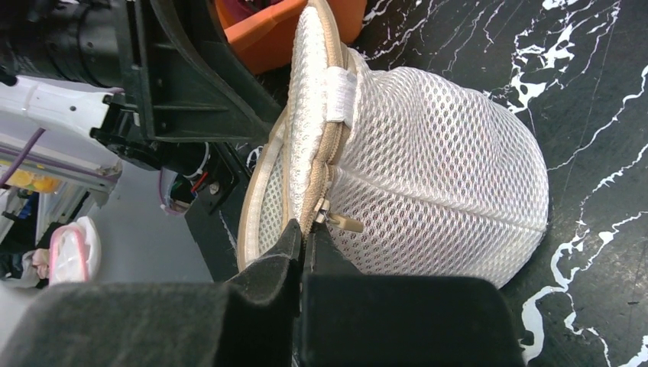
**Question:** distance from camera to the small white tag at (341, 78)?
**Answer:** Looks like 13.4 centimetres.

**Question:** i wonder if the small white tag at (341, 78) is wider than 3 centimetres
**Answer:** Nope.

